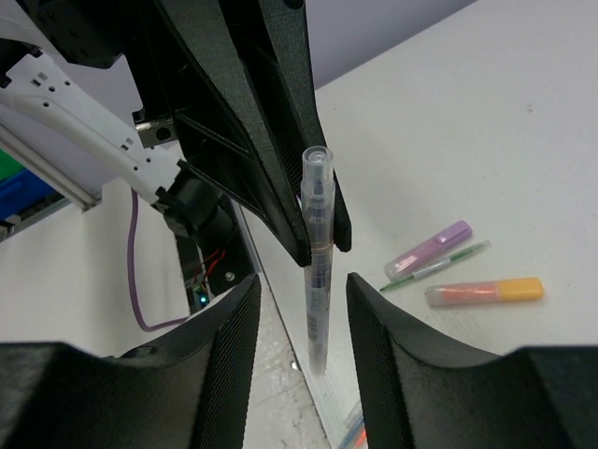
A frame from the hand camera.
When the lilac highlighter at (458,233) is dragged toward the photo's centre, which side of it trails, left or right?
Right.
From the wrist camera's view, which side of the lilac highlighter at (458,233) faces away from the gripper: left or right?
Right.
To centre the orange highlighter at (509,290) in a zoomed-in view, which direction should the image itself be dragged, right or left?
Left.
